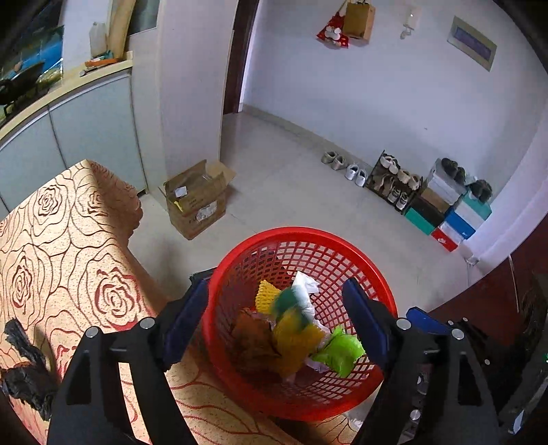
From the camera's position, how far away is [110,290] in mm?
147

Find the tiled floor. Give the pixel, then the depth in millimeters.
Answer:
(301, 192), 1344 millimeters

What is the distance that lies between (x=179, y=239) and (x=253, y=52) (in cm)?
189.3

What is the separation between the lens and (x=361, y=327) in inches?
3.39

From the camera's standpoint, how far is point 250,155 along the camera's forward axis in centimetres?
150.2

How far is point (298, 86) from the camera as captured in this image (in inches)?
62.07

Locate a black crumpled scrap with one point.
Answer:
[24, 370]

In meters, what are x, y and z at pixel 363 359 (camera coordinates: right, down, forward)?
(0.106, 0.157, 0.199)

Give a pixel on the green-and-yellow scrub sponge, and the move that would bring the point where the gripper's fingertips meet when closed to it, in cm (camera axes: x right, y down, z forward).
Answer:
(291, 329), offset (2.0, 7.9, 8.6)

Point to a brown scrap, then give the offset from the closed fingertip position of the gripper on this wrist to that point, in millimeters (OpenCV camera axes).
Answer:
(252, 334), offset (-25, 88, 91)

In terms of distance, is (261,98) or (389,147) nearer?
(389,147)

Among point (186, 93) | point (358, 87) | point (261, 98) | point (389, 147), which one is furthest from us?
point (261, 98)

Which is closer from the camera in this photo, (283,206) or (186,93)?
(186,93)

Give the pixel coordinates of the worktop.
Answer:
(51, 257)

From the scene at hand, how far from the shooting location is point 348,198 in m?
1.411

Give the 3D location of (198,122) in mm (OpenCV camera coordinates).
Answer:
(-316, -442, 770)

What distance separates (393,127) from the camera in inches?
52.06

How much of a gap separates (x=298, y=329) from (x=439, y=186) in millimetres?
1577

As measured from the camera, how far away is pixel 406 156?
1.384m

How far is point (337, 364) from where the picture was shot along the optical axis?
0.194 meters

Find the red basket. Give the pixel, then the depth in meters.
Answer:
(298,240), 0.248 meters

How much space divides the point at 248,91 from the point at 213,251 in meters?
1.805

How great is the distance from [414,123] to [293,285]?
5.352 ft
